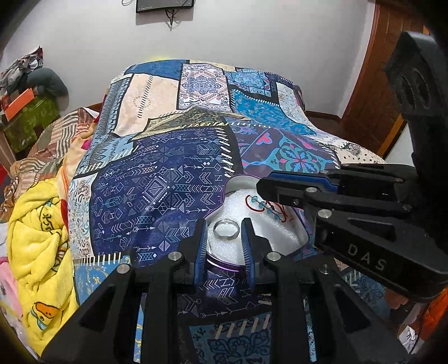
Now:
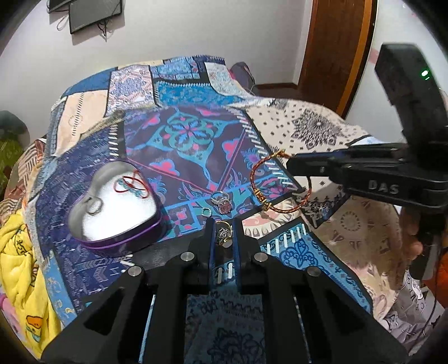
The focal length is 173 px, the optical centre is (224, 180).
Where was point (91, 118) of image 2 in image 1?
[161, 106]
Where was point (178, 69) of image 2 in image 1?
[252, 82]
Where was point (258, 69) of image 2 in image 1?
[310, 95]
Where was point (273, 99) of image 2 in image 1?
[347, 143]
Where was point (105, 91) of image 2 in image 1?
[176, 82]
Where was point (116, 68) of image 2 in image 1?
[187, 61]
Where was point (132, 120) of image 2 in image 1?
[240, 130]
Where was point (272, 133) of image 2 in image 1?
hidden
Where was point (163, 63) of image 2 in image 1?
[236, 71]
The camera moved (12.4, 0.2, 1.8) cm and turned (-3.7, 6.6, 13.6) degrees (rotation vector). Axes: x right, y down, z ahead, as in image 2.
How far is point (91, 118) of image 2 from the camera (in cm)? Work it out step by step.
In image 1: (161, 106)
Lens distortion: too large to triangulate
Estimated depth ≈ 37.8 cm
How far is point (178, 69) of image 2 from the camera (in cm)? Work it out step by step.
In image 1: (252, 82)
Lens distortion: too large to triangulate
Estimated depth ≈ 55.6 cm
